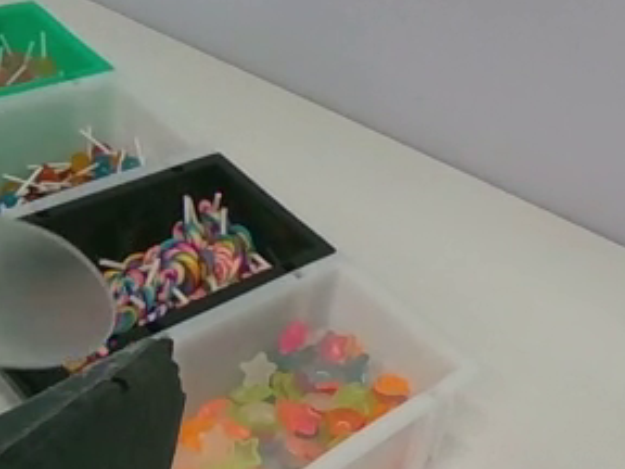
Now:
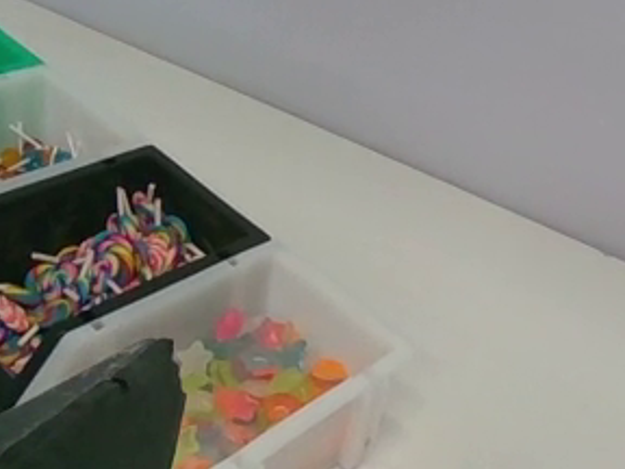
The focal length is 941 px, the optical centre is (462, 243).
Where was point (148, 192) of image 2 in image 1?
[214, 200]
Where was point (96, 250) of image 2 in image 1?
[162, 258]
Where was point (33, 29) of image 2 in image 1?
[104, 33]
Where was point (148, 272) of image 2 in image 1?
[214, 281]
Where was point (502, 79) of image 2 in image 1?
[570, 90]
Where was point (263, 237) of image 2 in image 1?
[328, 249]
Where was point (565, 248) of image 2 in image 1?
out of view
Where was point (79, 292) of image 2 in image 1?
[145, 299]
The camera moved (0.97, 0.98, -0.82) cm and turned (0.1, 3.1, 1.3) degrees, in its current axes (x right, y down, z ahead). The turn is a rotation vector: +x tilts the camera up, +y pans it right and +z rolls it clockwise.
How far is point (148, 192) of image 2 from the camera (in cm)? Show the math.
Match in image 1: (214, 200)
Lens distortion: small
With the camera's turn undone = (214, 200) rotated by (-0.1, -3.1, -1.3) degrees = (158, 207)
Disparity in y = 207 - 192 = 15 px
Pixels from centre = 207 - 243 = -36 px
Depth = (focal length * move down - pixels from centre * move ahead) / disparity = (941 * 0.98 - (-36) * (-0.82)) / 15 = (922.18 - 29.52) / 15 = 892.66 / 15 = 59.5 cm
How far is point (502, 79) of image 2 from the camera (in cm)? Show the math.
Match in image 1: (570, 90)
Lens distortion: small
With the camera's turn undone = (570, 90) rotated by (-0.1, -3.1, -1.3) degrees = (515, 91)
Disparity in x = 515 - 502 = 13 px
Pixels from centre = 515 - 462 = 53 px
Depth = (focal length * move right - pixels from centre * move ahead) / disparity = (941 * 0.97 - 53 * (-0.82)) / 13 = (912.77 - (-43.46)) / 13 = 956.23 / 13 = 73.6 cm
